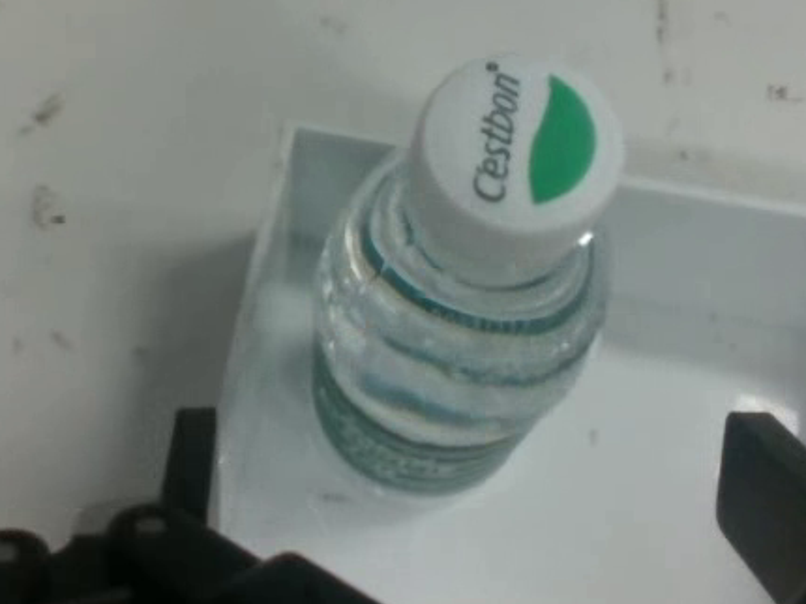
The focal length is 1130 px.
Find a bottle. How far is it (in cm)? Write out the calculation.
Position in the image: (460, 286)
Opposite edges: (356, 194), (586, 355)
Apparent size = √((586 - 356)² + (355 - 194)²) = 281 px
True size ≈ 6.0 cm
Depth = focal length · true size / apparent size = 1130 · 6.0 / 281 = 24.1 cm
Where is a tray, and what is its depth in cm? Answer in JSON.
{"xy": [745, 299], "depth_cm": 35.6}
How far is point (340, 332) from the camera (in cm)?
25.9
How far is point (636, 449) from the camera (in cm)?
35.1
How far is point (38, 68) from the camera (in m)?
0.408
